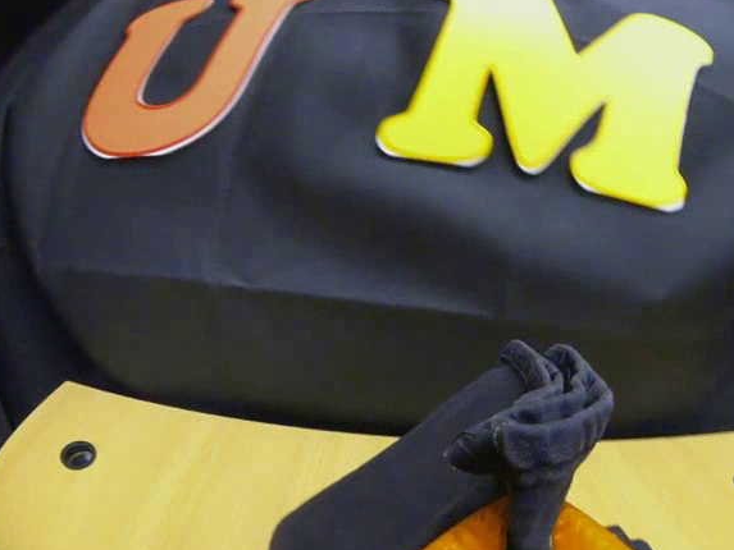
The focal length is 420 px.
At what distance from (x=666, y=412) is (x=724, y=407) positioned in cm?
12.6

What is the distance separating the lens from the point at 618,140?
37.5 centimetres

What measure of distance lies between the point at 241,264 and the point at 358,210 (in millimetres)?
143

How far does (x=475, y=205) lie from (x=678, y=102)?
29.5 centimetres

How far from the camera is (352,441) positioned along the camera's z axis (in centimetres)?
44.6

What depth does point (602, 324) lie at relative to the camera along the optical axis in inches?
16.12

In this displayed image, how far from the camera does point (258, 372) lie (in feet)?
1.536

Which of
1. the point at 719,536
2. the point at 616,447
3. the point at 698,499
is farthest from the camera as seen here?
the point at 616,447

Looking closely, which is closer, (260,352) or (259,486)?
(259,486)

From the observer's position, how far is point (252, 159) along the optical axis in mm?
430

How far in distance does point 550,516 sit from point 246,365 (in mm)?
428

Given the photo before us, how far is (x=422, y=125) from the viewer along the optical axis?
40.6cm

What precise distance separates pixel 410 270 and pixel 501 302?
0.345 ft

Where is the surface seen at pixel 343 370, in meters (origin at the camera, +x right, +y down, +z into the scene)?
(-0.030, 0.119, 0.459)

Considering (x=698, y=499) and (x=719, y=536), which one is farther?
(x=698, y=499)

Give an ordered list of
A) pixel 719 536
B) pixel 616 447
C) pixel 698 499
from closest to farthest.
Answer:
pixel 719 536, pixel 698 499, pixel 616 447

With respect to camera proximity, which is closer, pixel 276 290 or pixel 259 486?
pixel 259 486

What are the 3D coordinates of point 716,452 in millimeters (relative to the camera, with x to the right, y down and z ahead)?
(485, 289, 375)

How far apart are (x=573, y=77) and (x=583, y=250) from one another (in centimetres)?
23.0

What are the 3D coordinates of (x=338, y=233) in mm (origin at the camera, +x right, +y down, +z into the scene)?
(-31, -49, 432)

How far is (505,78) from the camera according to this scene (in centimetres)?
38.3

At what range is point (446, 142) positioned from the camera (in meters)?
0.406

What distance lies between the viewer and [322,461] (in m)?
0.405
